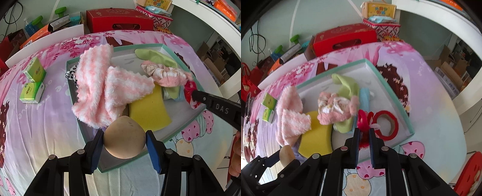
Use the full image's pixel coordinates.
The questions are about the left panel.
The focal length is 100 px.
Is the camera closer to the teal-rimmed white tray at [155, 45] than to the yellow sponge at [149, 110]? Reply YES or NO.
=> NO
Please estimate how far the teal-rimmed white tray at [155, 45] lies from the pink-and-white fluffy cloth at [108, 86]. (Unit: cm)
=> 24.4 cm
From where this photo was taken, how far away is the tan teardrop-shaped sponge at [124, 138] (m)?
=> 0.103 m or so.
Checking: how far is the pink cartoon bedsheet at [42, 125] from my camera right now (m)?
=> Around 0.151 m.
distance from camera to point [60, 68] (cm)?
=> The camera is 22.4 cm from point [60, 68].
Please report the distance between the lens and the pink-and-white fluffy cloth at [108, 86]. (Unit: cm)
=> The depth is 13.4 cm.
